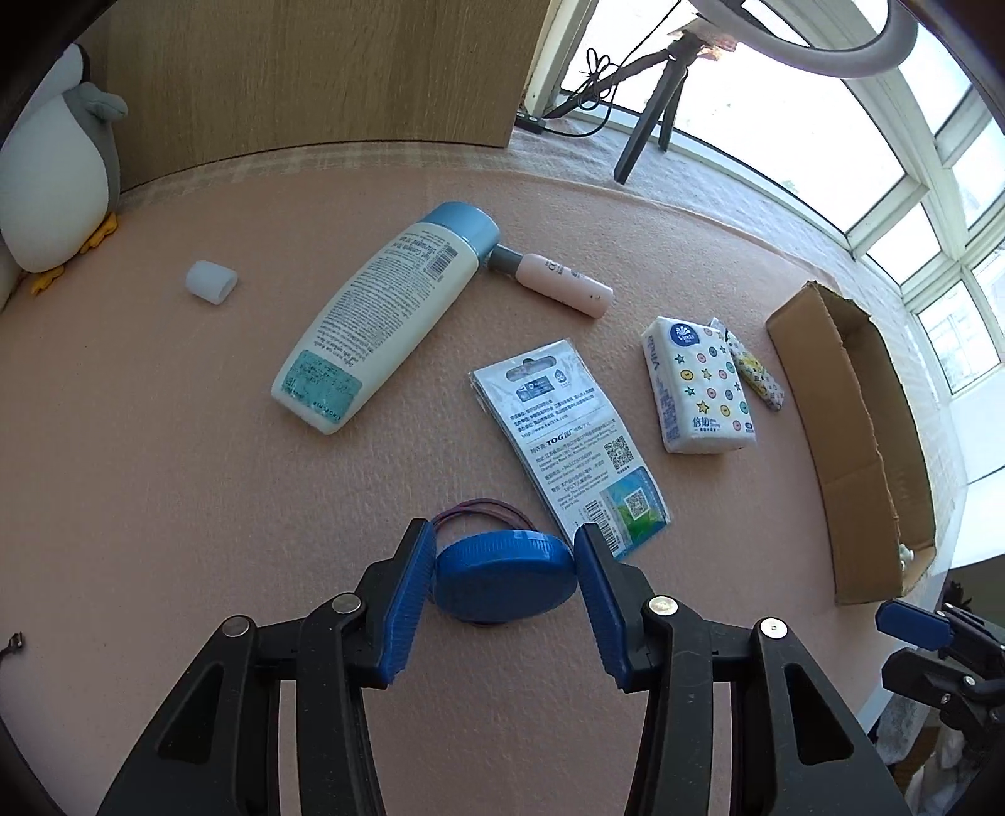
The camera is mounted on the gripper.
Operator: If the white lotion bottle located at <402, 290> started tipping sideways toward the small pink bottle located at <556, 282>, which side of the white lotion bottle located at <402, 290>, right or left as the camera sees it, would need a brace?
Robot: Right.
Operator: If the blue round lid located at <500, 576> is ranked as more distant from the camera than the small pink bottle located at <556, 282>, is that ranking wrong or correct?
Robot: Wrong.
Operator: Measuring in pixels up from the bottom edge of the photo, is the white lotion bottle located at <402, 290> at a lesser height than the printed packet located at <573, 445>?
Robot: No.
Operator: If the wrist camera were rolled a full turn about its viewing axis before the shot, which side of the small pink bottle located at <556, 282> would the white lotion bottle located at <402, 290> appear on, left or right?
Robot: Left.
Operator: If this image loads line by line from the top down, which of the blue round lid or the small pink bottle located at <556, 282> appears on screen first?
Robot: The small pink bottle.
